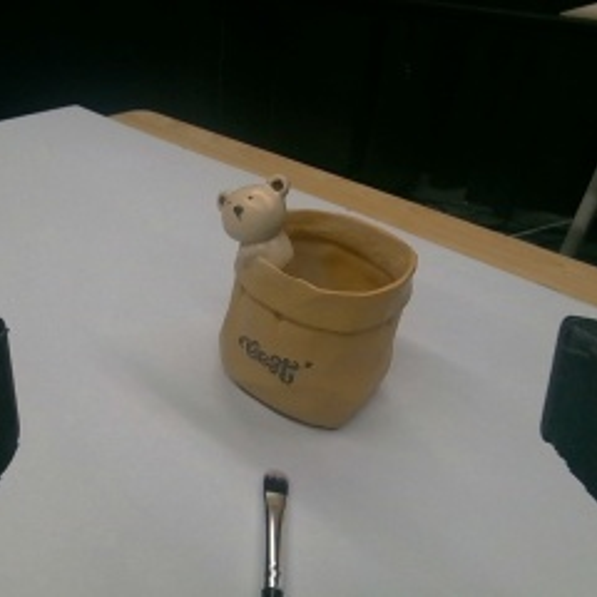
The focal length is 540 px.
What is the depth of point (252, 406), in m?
0.266
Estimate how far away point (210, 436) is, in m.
0.249
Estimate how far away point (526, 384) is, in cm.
28.7
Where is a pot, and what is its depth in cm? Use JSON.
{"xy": [314, 322], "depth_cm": 21.9}
